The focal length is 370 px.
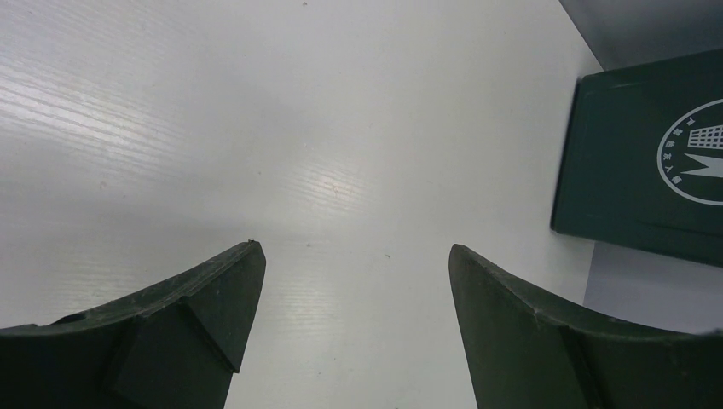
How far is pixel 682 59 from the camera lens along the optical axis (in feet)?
1.59

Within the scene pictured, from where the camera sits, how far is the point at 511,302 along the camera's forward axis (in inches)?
3.42

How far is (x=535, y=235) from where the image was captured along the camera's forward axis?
1.840 ft

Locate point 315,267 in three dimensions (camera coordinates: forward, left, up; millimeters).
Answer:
(298, 41, -47)

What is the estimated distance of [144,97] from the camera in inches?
8.11

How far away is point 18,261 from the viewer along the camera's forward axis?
179 millimetres

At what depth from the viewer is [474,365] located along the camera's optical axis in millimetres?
116

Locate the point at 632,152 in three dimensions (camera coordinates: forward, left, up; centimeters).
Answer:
(50.8, -36.9, 7.9)

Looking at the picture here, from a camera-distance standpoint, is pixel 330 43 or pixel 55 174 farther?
pixel 330 43

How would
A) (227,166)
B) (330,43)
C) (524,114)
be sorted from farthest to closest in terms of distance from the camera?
(524,114), (330,43), (227,166)

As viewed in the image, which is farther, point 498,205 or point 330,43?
point 498,205

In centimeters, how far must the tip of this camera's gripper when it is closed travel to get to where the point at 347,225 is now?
16.5

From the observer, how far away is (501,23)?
43.3 cm

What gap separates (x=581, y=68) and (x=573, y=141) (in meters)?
0.13

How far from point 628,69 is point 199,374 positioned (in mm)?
661

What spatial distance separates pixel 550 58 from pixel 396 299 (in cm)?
41.5

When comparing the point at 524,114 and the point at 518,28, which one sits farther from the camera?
the point at 524,114

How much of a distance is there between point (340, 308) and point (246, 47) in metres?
0.21

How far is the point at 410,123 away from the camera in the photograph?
0.35 metres

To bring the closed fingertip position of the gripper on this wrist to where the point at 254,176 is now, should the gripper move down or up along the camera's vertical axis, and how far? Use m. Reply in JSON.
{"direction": "up", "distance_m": 0.039}

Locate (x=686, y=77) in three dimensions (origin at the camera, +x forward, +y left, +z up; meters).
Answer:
(0.475, -0.415, 0.171)

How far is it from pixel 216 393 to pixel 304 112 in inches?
8.27

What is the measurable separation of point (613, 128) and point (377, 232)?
0.42m

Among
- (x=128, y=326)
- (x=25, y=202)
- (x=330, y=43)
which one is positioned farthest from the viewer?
(x=330, y=43)

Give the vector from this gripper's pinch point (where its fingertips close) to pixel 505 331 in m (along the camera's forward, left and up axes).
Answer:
(-0.060, -0.039, -0.013)

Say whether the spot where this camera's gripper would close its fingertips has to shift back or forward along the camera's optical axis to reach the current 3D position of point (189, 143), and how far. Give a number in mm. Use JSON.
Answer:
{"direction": "forward", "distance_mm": 75}

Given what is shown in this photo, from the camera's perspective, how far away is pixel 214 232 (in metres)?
0.24
